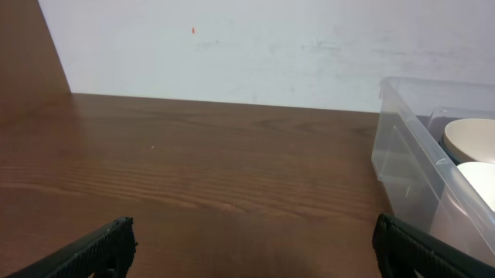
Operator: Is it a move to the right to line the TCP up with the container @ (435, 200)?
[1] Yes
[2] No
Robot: 1
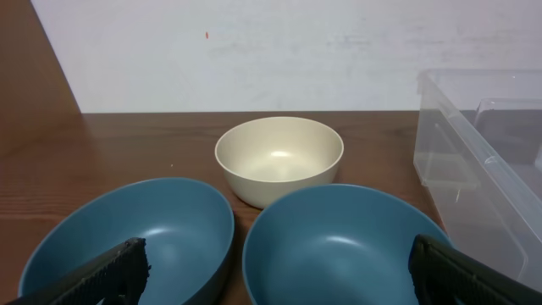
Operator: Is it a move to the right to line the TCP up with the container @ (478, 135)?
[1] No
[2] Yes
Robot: 2
